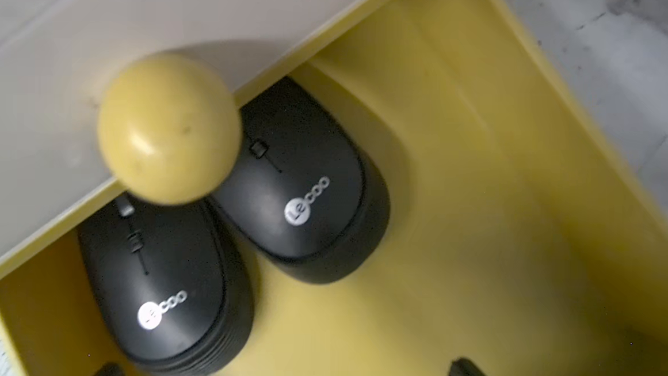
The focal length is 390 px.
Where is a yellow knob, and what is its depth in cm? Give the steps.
Location: (167, 126)
Endpoints: (108, 168), (228, 90)
Size in the image = √((228 − 108)² + (168 − 90)²) = 143 px
True size ≈ 2.7 cm
Depth = focal length × true size ÷ size in the image = 390 × 2.7 ÷ 143 = 7.4 cm
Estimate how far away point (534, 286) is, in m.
0.160
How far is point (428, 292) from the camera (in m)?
0.166
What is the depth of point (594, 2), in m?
0.171
